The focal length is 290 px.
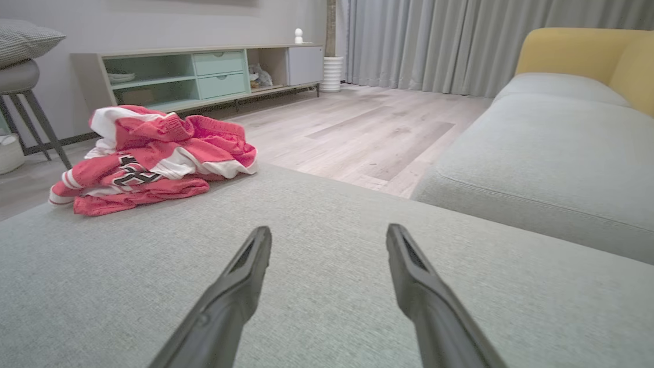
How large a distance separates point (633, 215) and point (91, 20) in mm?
2491

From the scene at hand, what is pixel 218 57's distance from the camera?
2.09 m

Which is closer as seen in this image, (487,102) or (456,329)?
(456,329)

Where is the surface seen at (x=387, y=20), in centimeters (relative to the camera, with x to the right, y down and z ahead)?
(70.4, -191.3, 352.7)

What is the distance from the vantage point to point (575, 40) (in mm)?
2097

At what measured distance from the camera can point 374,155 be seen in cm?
160.5

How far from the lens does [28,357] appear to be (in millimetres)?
174

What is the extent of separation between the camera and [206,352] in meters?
0.06

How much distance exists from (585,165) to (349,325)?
57.2 centimetres

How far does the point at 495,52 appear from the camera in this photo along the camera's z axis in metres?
3.04

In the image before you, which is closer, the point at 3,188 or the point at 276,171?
the point at 276,171

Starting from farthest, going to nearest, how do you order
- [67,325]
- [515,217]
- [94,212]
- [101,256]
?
1. [515,217]
2. [94,212]
3. [101,256]
4. [67,325]

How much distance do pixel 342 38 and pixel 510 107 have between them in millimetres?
3251

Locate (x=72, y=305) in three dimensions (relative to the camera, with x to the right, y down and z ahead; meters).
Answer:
(-0.203, 0.097, 0.212)

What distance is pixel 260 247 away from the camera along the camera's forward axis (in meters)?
0.10

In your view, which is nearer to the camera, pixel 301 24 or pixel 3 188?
pixel 3 188

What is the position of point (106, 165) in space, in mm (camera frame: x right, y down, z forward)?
(-263, -23, 337)

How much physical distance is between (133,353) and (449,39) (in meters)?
3.78

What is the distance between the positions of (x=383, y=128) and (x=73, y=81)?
1.97 m

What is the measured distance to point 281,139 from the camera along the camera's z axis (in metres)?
1.85

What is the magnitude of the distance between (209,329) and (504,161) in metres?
0.61

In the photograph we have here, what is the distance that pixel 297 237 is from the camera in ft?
0.93

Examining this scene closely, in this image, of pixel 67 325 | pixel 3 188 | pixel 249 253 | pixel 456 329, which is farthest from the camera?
pixel 3 188
